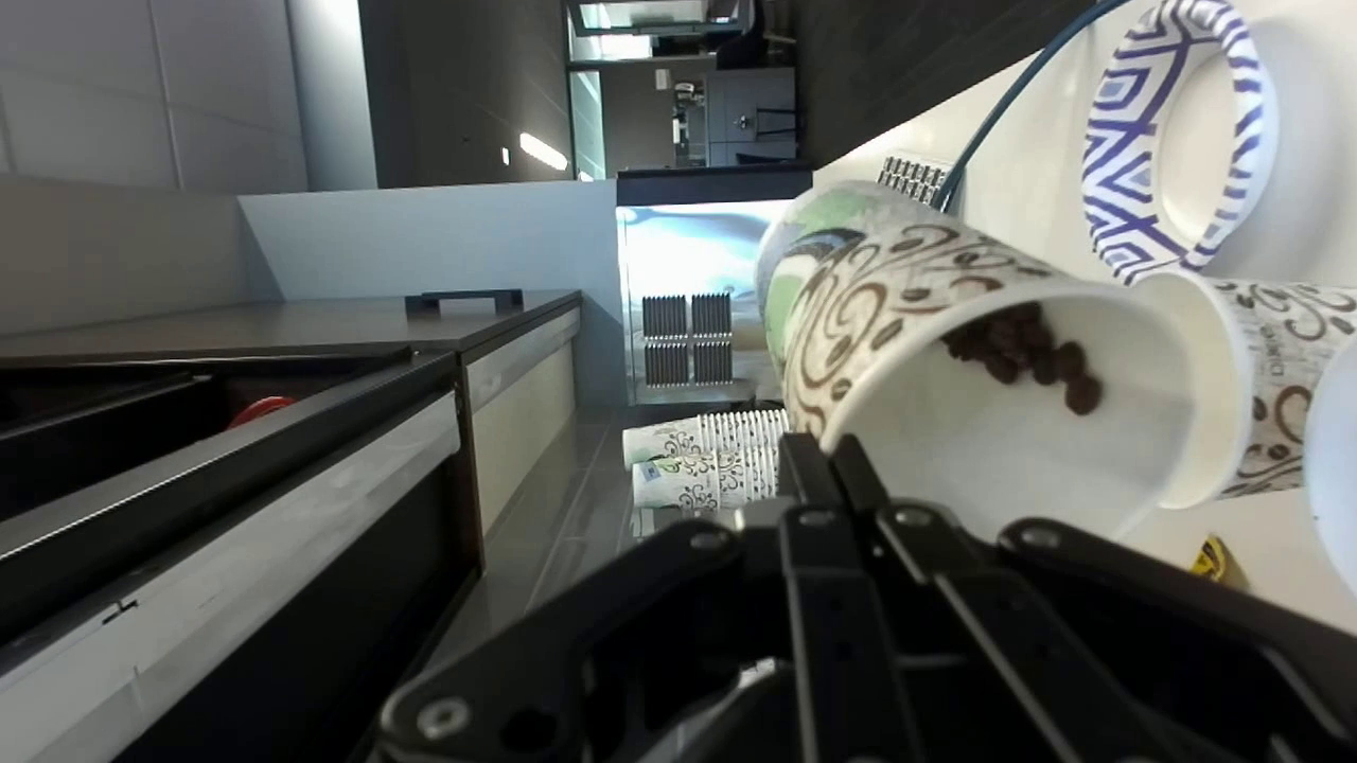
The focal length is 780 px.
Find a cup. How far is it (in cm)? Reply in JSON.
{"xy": [977, 446], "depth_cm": 20.8}
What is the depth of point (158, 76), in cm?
248.8
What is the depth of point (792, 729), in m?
0.084
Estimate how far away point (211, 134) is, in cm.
274.1
